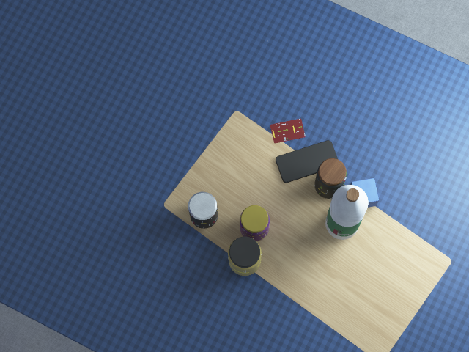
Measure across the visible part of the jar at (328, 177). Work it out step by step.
Real span ≈ 7.2 cm
Opposite edges: (317, 173), (344, 183)
Span in the image = √((344 - 317)² + (183 - 173)²) = 29 px
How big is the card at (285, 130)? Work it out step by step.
Real span ≈ 8.5 cm
Opposite edges: (272, 134), (302, 127)
Span in the image = √((302 - 272)² + (134 - 127)²) = 31 px
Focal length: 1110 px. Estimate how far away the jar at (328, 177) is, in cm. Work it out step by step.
Depth = focal length · real span / span in the image = 1110 · 7.2 / 29 = 275.6 cm
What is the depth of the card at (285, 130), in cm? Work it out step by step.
Depth = focal length · real span / span in the image = 1110 · 8.5 / 31 = 304.4 cm
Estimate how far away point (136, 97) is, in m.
3.007
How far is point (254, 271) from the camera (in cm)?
285.9
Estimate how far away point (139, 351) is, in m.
2.829
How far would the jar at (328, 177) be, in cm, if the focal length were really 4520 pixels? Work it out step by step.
Depth = focal length · real span / span in the image = 4520 · 7.2 / 29 = 1122.2 cm
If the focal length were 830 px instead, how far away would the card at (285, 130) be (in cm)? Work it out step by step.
Depth = focal length · real span / span in the image = 830 · 8.5 / 31 = 227.6 cm
